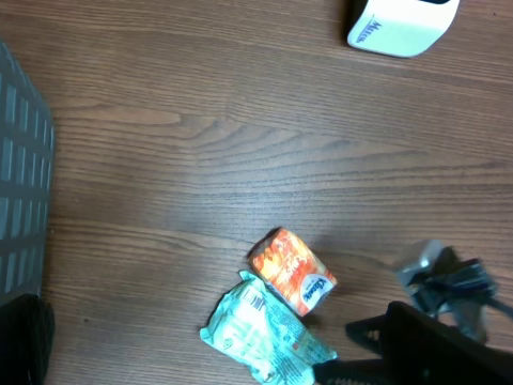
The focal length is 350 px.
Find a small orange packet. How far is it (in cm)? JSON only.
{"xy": [284, 262], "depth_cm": 33.9}
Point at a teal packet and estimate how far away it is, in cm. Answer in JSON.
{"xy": [253, 330], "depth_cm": 33.6}
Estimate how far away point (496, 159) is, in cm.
39.7
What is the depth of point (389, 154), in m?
0.385
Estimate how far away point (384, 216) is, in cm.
38.0
